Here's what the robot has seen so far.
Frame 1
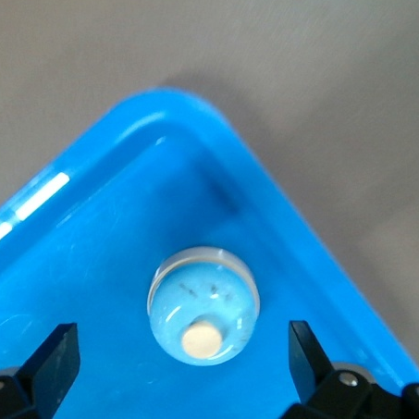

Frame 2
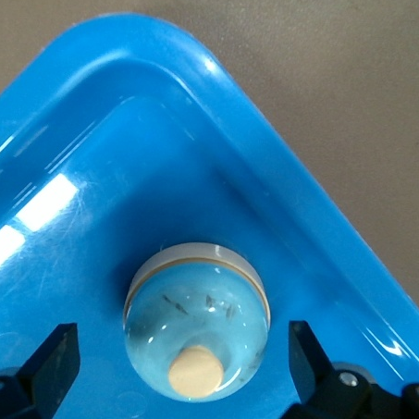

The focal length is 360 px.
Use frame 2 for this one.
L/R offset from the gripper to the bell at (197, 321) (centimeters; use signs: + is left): -0.7
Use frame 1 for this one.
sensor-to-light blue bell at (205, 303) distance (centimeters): 18.2
